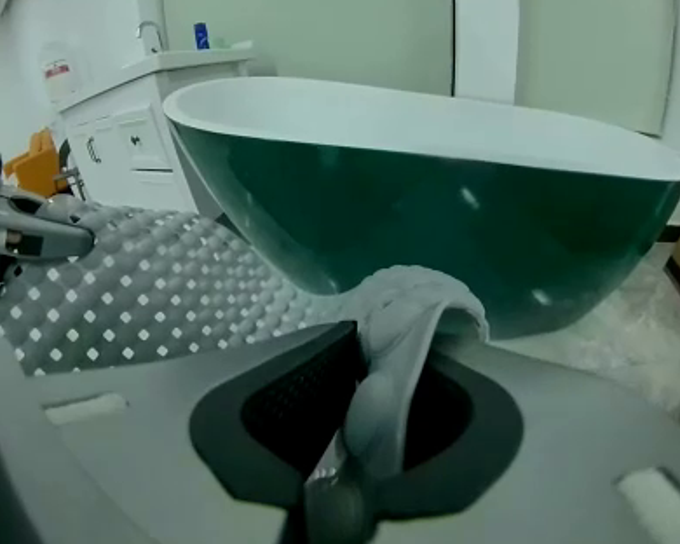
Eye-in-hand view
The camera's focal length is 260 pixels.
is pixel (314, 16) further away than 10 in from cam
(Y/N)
Y
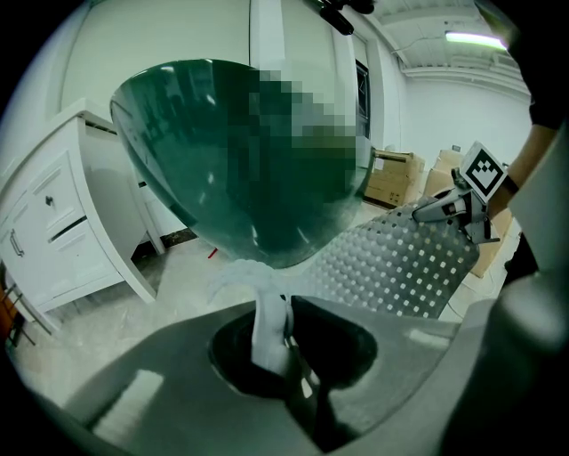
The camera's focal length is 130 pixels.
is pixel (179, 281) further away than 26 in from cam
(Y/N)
N
